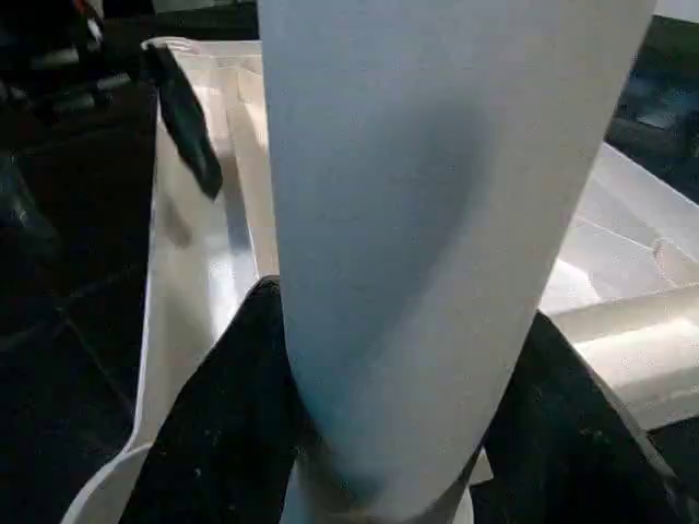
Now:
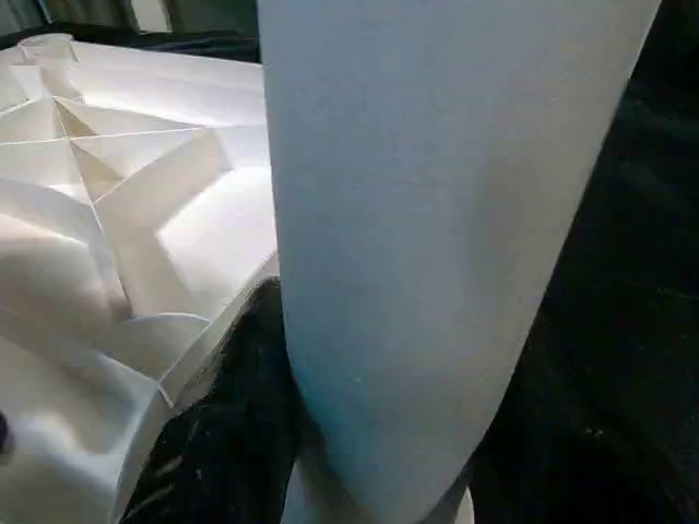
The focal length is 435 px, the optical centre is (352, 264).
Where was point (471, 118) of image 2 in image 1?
out of view
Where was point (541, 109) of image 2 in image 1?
out of view
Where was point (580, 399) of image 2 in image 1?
on the gripper
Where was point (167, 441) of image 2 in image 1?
on the gripper
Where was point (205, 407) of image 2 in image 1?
on the gripper
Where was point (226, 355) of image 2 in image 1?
on the gripper
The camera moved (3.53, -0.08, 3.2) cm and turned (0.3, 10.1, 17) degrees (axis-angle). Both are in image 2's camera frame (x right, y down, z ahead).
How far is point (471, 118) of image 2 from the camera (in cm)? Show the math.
In image 1: out of view, so can't triangulate
Depth by eye: about 4.5 cm
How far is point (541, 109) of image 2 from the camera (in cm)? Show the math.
In image 1: out of view, so can't triangulate
Depth by eye: about 4.5 cm
